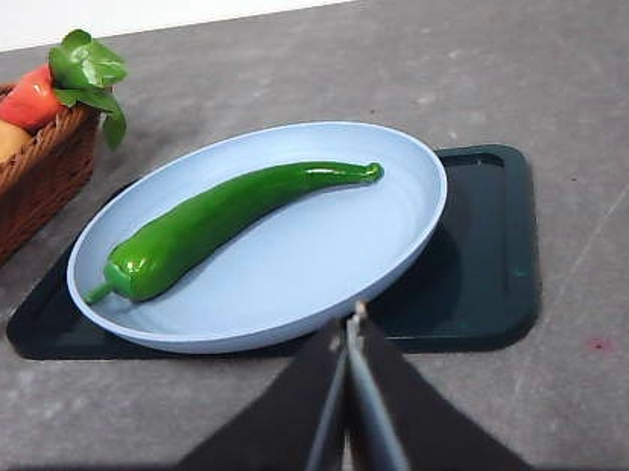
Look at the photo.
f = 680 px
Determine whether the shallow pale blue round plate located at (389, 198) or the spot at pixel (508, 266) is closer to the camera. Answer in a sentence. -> From the camera's viewpoint, the closer of the shallow pale blue round plate located at (389, 198) and the spot at pixel (508, 266) is the spot at pixel (508, 266).
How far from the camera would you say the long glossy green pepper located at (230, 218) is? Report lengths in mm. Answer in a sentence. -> The distance from the camera to the long glossy green pepper located at (230, 218) is 381 mm.
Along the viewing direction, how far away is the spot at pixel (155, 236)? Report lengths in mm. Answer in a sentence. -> The spot at pixel (155, 236) is at a depth of 355 mm.
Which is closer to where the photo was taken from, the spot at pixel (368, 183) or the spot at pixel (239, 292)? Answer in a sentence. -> Between the spot at pixel (368, 183) and the spot at pixel (239, 292), the lens is nearest to the spot at pixel (239, 292).
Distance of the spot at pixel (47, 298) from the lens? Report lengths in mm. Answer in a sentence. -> In camera coordinates, the spot at pixel (47, 298) has a depth of 388 mm.
